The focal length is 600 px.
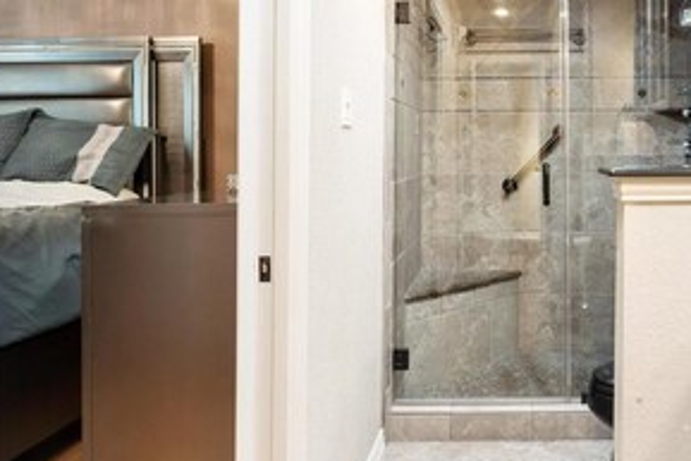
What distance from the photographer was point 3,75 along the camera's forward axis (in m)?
3.65

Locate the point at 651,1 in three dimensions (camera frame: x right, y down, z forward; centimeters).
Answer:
(158, -119, 275)

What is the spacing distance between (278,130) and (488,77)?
1.99 meters

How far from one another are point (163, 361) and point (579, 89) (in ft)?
7.56

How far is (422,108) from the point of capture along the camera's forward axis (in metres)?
3.12

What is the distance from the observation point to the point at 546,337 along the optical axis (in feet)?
9.80

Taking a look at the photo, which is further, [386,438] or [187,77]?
[187,77]

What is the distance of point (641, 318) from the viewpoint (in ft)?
4.59

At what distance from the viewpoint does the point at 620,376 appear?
4.77 ft

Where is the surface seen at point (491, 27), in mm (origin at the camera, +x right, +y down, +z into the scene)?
(790, -1102, 3082)

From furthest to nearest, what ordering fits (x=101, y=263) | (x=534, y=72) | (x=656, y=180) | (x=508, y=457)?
(x=534, y=72)
(x=508, y=457)
(x=101, y=263)
(x=656, y=180)

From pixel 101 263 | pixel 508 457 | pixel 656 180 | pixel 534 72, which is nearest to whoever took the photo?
pixel 656 180

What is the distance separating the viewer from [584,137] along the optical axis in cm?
300

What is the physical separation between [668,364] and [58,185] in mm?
2830

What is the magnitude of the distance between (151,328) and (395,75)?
1412 mm

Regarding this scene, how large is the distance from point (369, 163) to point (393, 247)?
1.76 feet

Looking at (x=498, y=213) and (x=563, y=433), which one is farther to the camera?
(x=498, y=213)

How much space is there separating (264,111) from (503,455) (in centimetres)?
176

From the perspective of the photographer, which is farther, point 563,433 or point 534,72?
point 534,72

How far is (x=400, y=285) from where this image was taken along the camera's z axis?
278cm

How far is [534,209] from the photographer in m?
3.12

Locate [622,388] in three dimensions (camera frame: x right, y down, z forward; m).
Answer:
(0.69, 0.40, 1.45)

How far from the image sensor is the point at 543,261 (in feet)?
10.2
